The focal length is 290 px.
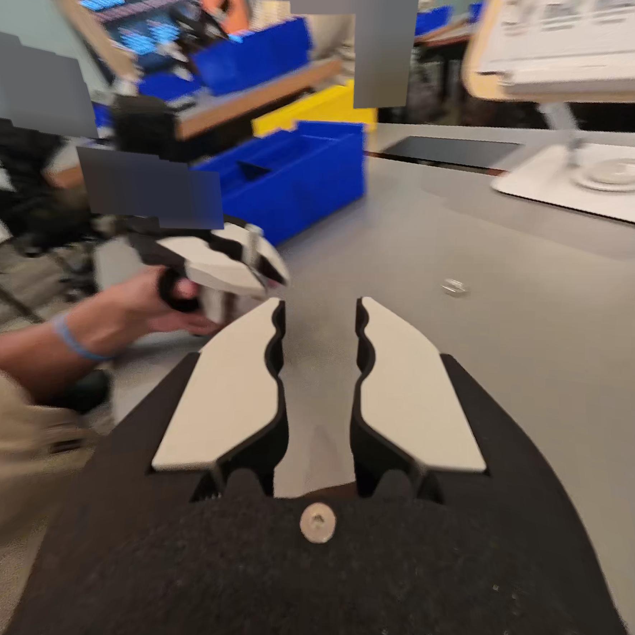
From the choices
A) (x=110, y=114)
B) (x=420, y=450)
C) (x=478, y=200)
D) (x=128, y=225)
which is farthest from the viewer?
(x=478, y=200)

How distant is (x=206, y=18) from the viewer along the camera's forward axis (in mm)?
899

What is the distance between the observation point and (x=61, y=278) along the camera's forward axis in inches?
101.76

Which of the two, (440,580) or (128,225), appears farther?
(128,225)

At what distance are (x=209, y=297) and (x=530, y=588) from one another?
22.8 centimetres

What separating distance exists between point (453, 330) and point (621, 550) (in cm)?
16.2

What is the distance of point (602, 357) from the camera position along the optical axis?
0.690 ft

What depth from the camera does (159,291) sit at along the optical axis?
0.767 ft

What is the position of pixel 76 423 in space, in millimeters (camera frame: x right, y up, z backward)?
(-269, -119, -327)

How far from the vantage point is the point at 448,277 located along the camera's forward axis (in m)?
0.311

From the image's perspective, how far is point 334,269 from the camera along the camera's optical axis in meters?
0.374

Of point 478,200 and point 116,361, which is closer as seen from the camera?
point 116,361

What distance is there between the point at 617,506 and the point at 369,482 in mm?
135

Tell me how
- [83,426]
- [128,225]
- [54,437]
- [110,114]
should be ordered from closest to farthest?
1. [110,114]
2. [128,225]
3. [54,437]
4. [83,426]

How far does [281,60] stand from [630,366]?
41.18 inches

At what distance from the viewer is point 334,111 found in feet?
2.164

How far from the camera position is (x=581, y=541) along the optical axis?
49 mm

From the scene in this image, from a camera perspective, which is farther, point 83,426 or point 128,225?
point 83,426

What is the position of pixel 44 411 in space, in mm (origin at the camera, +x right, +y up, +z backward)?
(-279, -97, -301)

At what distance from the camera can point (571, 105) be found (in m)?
2.021

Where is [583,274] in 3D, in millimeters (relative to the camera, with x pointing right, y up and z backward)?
(250, 40, -268)

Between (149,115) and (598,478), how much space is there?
14.70 inches

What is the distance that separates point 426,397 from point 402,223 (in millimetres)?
379
